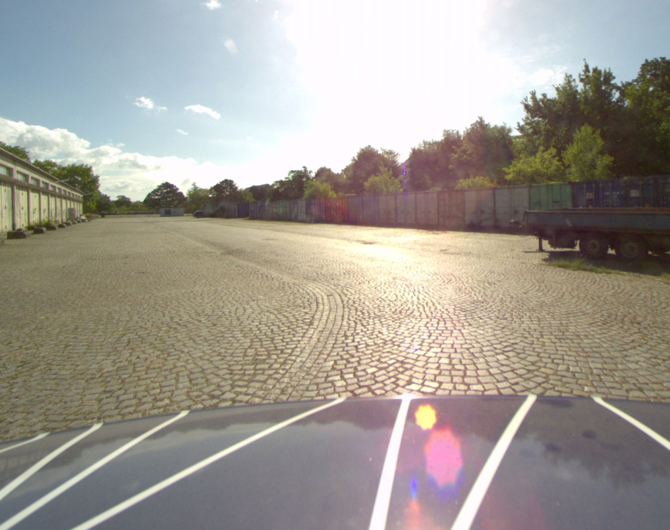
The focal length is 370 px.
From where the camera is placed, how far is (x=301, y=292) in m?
8.13

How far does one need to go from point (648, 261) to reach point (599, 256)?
4.84 feet

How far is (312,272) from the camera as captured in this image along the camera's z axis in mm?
10461

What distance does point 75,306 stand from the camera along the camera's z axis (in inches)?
299

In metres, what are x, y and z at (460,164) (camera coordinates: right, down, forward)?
(16.31, -12.71, 44.35)

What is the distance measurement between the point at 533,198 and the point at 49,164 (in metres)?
101

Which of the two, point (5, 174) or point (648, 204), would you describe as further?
point (5, 174)

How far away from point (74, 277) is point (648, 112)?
1673 inches

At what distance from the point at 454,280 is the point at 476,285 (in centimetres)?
63

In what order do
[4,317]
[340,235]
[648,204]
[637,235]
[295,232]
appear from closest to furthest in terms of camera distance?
[4,317]
[637,235]
[648,204]
[340,235]
[295,232]

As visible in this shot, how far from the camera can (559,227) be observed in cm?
983

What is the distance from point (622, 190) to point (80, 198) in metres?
96.7

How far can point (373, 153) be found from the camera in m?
69.9

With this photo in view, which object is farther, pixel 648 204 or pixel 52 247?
pixel 52 247

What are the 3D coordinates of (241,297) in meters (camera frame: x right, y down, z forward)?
(-1.69, 0.58, 7.84)

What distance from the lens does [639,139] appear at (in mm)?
27065

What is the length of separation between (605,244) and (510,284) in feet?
13.7

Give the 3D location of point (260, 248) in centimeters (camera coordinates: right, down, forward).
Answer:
(-300, -82, 1726)

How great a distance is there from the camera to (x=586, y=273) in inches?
313

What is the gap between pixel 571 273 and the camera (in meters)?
8.29

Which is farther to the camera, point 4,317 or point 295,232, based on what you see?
point 295,232

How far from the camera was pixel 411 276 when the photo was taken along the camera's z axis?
895cm

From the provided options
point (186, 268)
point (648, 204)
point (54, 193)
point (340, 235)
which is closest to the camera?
point (186, 268)
